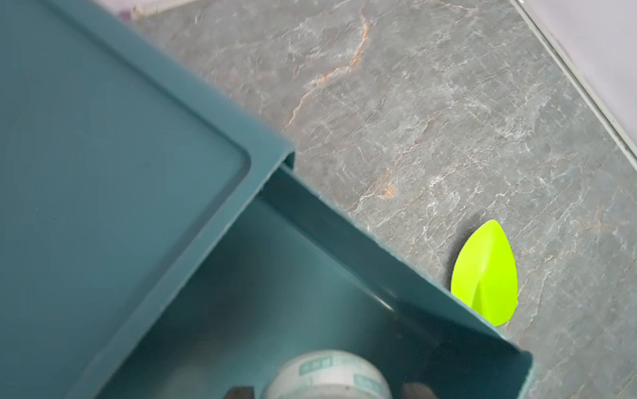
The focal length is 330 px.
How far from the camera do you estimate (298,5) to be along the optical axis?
1.393ft

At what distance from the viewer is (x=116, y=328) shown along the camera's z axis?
91mm

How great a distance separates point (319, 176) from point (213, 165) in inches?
9.86

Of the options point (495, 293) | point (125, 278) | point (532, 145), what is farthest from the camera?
point (532, 145)

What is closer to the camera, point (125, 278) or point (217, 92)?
point (125, 278)

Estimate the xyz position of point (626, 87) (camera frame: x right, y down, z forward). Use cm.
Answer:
(42.9, -14.5, 46.0)

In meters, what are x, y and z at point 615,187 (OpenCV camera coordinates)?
(0.362, -0.013, 0.398)

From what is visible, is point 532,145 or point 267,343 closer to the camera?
point 267,343

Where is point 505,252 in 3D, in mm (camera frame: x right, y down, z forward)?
(198, 54, 344)

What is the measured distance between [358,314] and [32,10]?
0.176 m

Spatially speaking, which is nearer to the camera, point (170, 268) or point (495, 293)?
point (170, 268)

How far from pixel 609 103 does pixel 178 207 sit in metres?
0.622

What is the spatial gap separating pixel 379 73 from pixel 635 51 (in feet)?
1.139

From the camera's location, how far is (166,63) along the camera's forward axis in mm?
119

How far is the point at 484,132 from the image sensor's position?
1.312 ft

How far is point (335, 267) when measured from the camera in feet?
0.564

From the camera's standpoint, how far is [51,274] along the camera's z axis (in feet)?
0.310

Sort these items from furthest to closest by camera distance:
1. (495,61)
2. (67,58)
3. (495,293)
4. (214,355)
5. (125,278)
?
(495,61) → (495,293) → (214,355) → (67,58) → (125,278)

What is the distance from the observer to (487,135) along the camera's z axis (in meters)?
0.399

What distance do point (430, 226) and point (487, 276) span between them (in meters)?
0.074

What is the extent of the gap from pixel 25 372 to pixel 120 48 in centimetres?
9.8

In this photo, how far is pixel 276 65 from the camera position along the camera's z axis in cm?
39.4

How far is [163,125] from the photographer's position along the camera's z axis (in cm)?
11.3
